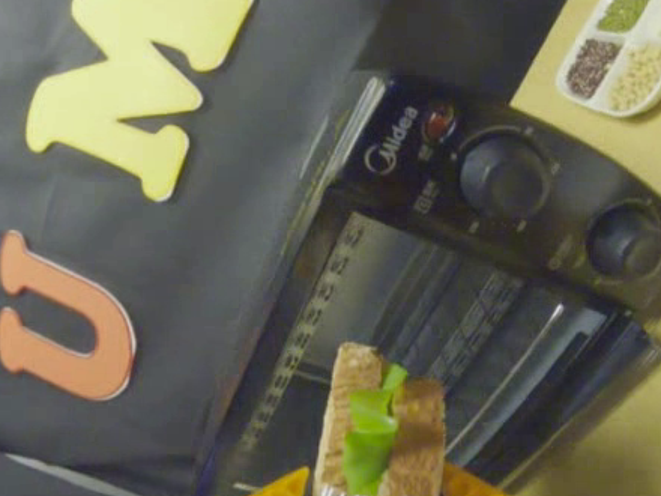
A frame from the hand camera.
How far is point <401, 489> from me, looking through this camera?
A. 4.1 cm
B. 10.3 cm
C. 6.5 cm
D. 16.4 cm

B

How far is point <14, 304> from me, looking through this camera?
A. 47.9 cm
B. 156.3 cm
C. 71.1 cm
D. 105.4 cm

C

How far is point <95, 59> from me, looking through this camera?
A. 57.3 cm
B. 33.1 cm
C. 19.2 cm

A

How far is point <242, 11> from me, looking through this camera?
A. 53.8 cm
B. 25.6 cm

A

How far is point <92, 220> from me, looking through this camera?
A. 145.5 cm
B. 66.9 cm

B

How far is point <496, 124> from me, looking through this camera?
A. 15.9 cm
B. 8.8 cm

A

Guess how far point <400, 51> is from the lens.
A. 54.5 cm
B. 79.6 cm

A

